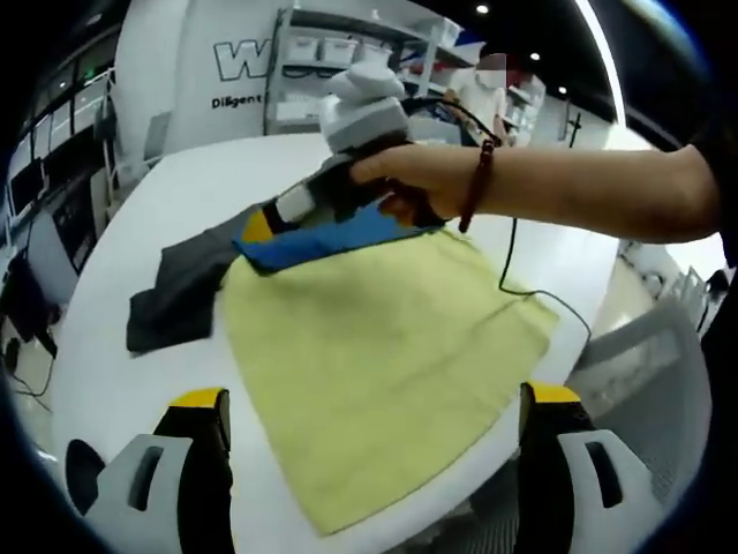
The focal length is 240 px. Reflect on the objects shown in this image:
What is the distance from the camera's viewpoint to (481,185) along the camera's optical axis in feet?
0.50

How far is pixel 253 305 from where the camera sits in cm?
21.8

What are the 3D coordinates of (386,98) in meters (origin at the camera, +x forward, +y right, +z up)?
(0.152, 0.010, 0.136)

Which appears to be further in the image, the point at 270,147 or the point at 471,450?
the point at 270,147

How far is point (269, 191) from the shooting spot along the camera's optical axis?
1.382 ft

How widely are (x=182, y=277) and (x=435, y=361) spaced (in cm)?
28.5

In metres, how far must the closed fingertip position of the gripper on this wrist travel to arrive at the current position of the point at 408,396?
0.08

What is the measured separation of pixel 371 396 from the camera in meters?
0.17

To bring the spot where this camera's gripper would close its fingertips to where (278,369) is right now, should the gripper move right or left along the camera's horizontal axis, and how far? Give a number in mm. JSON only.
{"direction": "left", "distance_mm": 75}

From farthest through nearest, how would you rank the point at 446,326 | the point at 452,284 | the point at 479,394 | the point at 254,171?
the point at 254,171
the point at 452,284
the point at 446,326
the point at 479,394

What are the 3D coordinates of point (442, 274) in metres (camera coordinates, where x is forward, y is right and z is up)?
(0.305, 0.087, 0.003)

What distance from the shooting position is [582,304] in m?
0.32

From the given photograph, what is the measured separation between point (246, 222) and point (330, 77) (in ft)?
8.96

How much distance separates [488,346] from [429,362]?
7.2cm

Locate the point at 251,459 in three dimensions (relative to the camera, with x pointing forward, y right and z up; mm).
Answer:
(119, -85, -128)

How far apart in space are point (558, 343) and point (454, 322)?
6.27 inches

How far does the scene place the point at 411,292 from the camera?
27.0cm

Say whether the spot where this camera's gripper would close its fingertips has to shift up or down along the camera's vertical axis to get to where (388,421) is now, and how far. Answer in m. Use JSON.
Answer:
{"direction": "down", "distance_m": 0.058}

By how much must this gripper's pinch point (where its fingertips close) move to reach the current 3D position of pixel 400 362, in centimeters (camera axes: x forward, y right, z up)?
(7.8, 2.5, -2.4)

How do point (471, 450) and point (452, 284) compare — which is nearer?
point (471, 450)

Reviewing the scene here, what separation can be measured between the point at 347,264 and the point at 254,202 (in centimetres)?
23.1

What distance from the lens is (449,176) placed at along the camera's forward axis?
0.522 feet

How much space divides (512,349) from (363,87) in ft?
0.93

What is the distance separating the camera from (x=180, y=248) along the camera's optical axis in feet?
0.83

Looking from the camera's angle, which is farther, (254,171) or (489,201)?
(254,171)

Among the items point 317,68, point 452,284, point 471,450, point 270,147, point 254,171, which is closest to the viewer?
point 471,450

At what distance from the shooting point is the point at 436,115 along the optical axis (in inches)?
113.70
